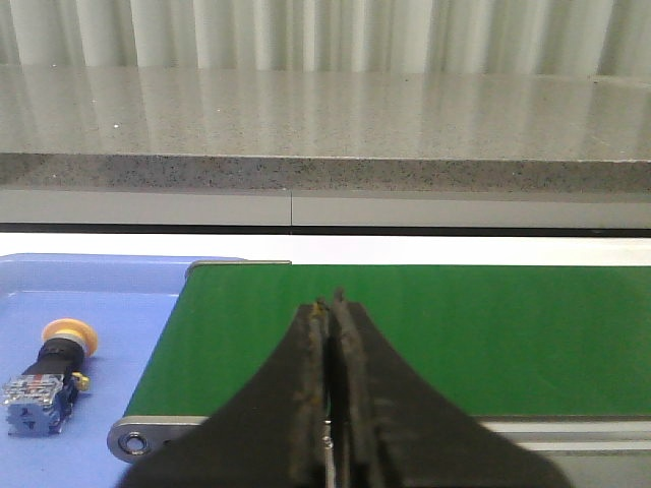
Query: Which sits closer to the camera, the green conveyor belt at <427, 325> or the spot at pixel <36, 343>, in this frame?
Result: The green conveyor belt at <427, 325>
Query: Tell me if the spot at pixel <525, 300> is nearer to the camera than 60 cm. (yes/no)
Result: Yes
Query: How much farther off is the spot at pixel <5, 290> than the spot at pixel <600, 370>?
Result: 14.6 cm
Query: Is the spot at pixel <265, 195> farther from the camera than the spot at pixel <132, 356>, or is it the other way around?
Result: The spot at pixel <265, 195>
